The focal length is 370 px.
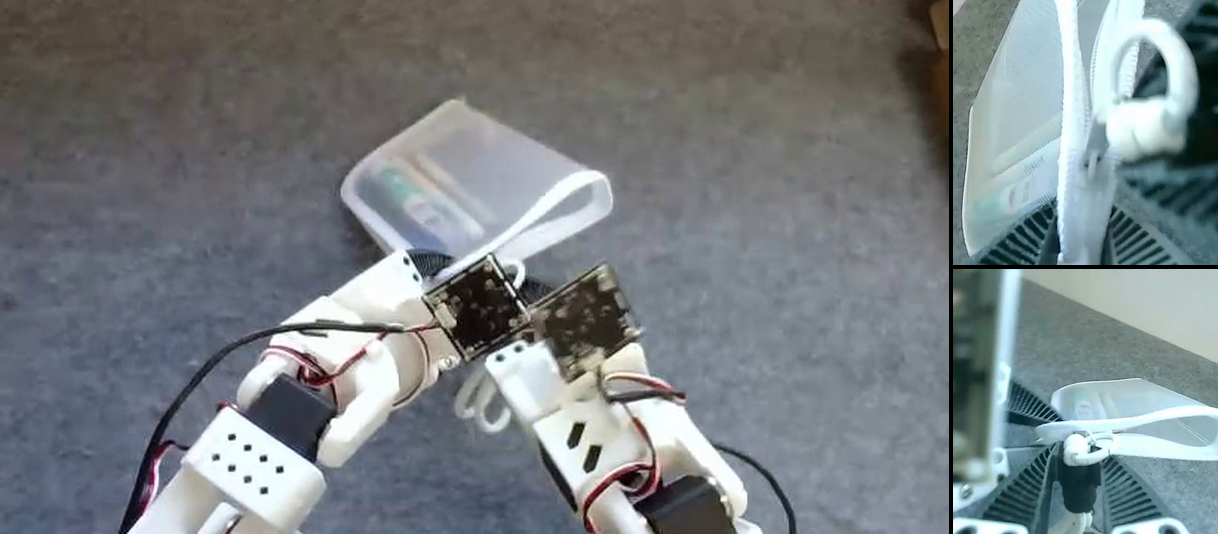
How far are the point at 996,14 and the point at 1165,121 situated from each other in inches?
13.91

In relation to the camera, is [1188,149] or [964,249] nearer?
[1188,149]

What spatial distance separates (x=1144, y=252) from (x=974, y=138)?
0.253 metres

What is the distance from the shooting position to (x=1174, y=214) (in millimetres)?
69

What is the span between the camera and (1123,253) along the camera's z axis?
9.8cm

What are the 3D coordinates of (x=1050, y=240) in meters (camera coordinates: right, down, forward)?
(-0.010, 0.032, 0.107)

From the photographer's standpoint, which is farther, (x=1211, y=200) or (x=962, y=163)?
(x=962, y=163)

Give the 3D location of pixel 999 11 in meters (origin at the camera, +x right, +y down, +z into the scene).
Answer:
(-0.089, -0.126, 0.392)

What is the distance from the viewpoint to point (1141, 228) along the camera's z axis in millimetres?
106

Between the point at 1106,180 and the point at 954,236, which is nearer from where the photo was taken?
the point at 1106,180

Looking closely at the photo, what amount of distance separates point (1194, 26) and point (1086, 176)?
50 millimetres

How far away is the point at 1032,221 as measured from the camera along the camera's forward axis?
0.113 metres

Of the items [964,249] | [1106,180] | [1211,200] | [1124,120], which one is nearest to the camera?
[1211,200]

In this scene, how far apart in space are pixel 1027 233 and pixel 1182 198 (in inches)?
2.15

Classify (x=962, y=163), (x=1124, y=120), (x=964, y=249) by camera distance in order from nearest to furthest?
(x=1124, y=120), (x=964, y=249), (x=962, y=163)

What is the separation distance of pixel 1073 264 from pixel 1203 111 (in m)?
0.061

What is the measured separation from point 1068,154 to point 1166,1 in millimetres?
213

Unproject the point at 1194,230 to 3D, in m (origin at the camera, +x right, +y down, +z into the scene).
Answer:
(0.019, 0.017, 0.064)

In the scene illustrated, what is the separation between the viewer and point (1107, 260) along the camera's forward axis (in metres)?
0.102

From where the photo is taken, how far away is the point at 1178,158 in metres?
0.081

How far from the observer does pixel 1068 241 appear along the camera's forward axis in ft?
0.355

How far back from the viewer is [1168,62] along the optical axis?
0.079m

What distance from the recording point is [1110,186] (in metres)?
0.106
